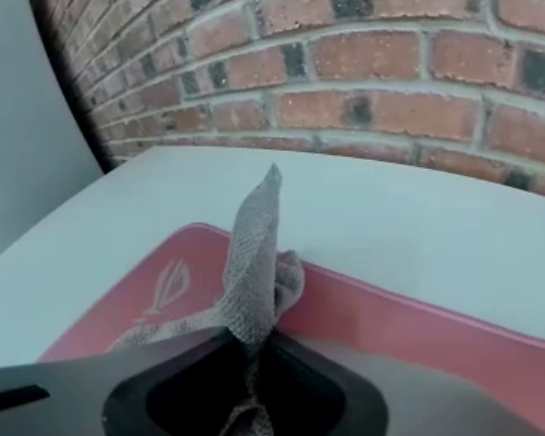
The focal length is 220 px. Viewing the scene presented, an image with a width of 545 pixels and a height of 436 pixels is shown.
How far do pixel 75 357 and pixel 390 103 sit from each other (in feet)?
1.19

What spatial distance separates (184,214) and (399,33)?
0.28 meters

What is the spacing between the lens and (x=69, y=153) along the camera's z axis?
517 millimetres

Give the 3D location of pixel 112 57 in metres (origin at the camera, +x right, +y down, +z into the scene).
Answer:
(-0.344, -0.355, 0.359)

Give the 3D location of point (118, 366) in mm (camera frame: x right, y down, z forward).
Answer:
(-49, 49, 56)

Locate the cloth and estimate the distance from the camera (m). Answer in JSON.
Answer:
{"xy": [257, 244], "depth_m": 0.096}

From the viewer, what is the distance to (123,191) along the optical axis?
0.31 metres

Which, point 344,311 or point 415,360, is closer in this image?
point 415,360

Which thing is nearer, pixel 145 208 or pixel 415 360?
pixel 415 360

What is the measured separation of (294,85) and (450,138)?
0.600ft

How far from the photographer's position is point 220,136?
14.29 inches

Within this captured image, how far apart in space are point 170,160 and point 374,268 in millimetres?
361

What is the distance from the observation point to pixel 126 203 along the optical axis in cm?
27.5

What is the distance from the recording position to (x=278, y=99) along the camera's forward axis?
0.886 feet

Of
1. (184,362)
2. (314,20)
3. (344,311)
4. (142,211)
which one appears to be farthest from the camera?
(142,211)

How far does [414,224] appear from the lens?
0.16m

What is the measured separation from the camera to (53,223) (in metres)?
0.29

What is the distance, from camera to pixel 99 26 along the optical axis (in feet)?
1.03
